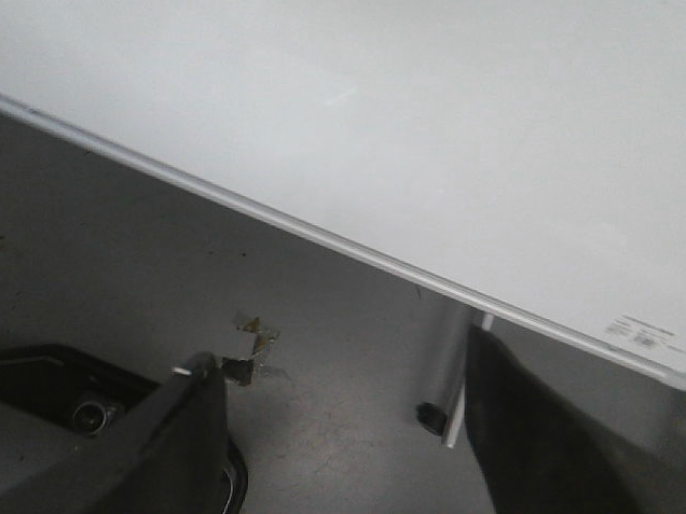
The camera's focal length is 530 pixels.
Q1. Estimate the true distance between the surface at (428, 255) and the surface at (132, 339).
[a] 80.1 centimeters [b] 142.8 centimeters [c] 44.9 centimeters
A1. a

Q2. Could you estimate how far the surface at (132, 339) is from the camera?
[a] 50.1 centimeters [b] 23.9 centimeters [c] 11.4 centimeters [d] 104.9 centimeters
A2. d

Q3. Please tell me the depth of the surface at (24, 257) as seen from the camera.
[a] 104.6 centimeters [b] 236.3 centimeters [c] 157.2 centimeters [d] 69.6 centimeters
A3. a

